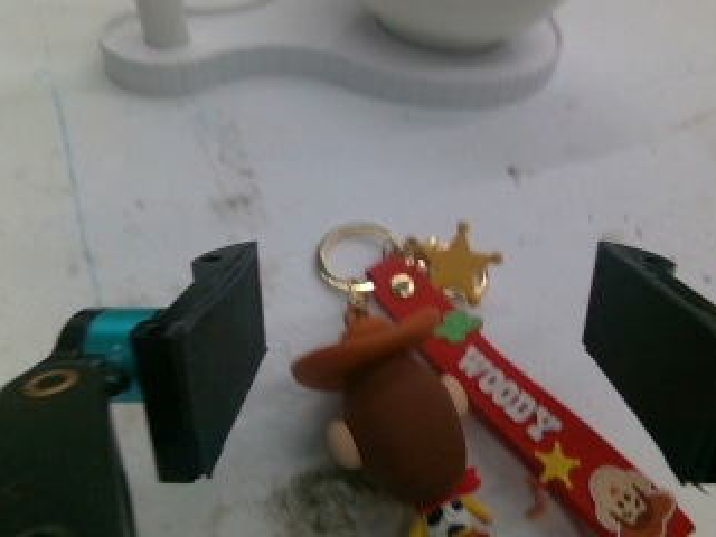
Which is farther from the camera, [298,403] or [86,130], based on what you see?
[86,130]

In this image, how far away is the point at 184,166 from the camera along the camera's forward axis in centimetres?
19.7

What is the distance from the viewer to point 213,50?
23.0 cm

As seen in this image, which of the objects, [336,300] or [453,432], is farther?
[336,300]

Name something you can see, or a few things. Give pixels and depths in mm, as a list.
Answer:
- red strap (513, 412): 125 mm

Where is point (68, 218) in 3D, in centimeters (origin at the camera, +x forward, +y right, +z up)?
(17.5, -10.1, 1.8)

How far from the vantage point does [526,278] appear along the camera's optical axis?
6.89 inches

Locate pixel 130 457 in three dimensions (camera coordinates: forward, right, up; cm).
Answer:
(11.8, -5.4, -4.5)

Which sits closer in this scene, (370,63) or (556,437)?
(556,437)

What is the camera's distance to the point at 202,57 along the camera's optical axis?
22.6 cm

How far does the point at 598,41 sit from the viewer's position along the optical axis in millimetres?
315

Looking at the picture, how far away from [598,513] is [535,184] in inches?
5.46

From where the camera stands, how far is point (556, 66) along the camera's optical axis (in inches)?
11.23

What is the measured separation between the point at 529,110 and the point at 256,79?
140 mm

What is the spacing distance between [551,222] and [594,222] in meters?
0.02

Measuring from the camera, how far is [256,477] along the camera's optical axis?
0.408 feet

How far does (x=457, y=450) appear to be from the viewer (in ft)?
0.37

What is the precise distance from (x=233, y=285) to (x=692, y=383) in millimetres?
78
